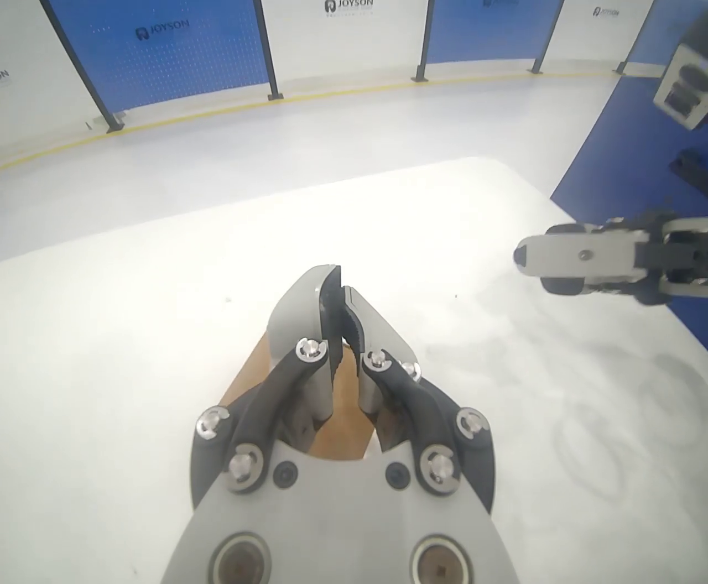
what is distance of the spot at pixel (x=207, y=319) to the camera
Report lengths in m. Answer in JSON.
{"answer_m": 0.285}
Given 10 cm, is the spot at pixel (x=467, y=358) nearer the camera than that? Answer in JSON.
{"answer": false}
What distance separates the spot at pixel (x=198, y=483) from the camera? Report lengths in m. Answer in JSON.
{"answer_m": 0.056}
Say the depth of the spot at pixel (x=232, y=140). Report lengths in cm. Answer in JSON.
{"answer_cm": 200.1}
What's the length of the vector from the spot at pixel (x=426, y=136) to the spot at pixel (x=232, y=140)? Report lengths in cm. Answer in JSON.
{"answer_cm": 147.8}
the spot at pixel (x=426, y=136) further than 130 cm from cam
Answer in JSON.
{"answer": true}
